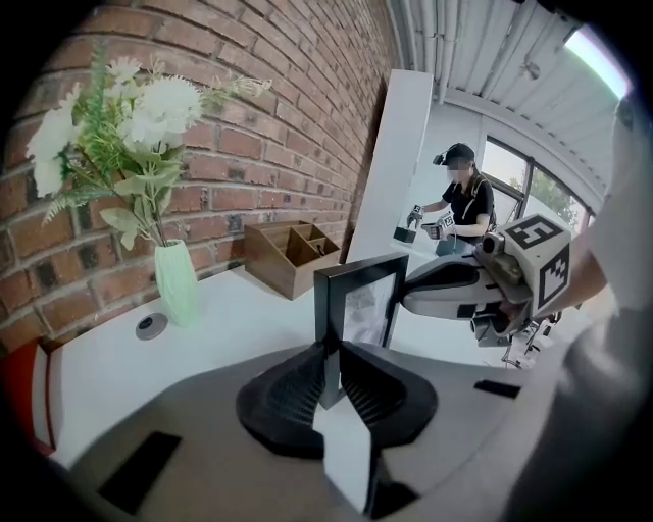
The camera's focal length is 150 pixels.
Q1. i need the depth for the point at column 257, row 290
[A] 30.1 centimetres
[B] 19.6 centimetres
[C] 12.8 centimetres
A1. [A] 30.1 centimetres

Q2. i need the depth for the point at column 462, row 309
[A] 6.0 centimetres
[B] 11.9 centimetres
A2. [B] 11.9 centimetres

Q3. i need the depth for the point at column 405, row 323
[A] 29.7 centimetres
[B] 14.5 centimetres
A3. [A] 29.7 centimetres

Q4. i need the depth for the point at column 313, row 176
[A] 35.7 centimetres
[B] 50.9 centimetres
A4. [B] 50.9 centimetres

Q5. i need the depth for the point at column 459, row 307
[A] 2.1 centimetres
[B] 12.0 centimetres
[C] 3.8 centimetres
[D] 6.7 centimetres
A5. [B] 12.0 centimetres

